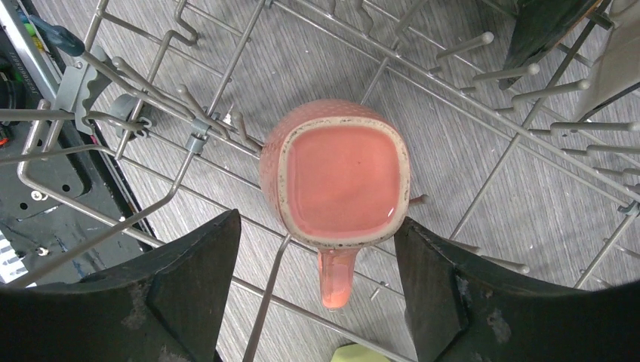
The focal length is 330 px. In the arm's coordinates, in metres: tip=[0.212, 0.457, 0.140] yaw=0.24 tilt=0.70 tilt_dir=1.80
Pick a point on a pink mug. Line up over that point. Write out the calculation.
Pink mug: pixel (334, 160)
Where the gripper would land: (315, 218)
Gap right in the image: about 0.007 m
Gap up in the image: about 0.029 m
Image right, in the arm's axes = (cos(yaw), sin(yaw)) = (cos(0.24), sin(0.24)) = (0.971, 0.238)
Image up, in the arm's axes = (-sin(yaw), cos(yaw)) = (-0.238, 0.971)
Move = gap right * image right + gap up * image up = 0.007 * (0.971, 0.238) + 0.029 * (-0.238, 0.971) = (0.000, 0.030) m
Target = tip + move = (0.212, 0.457) + (0.000, 0.030) = (0.212, 0.487) m
Length of the move = sqrt(0.000^2 + 0.030^2) = 0.030 m
Lined up before the move (within 0.02 m)? 0.030 >= 0.02, so no
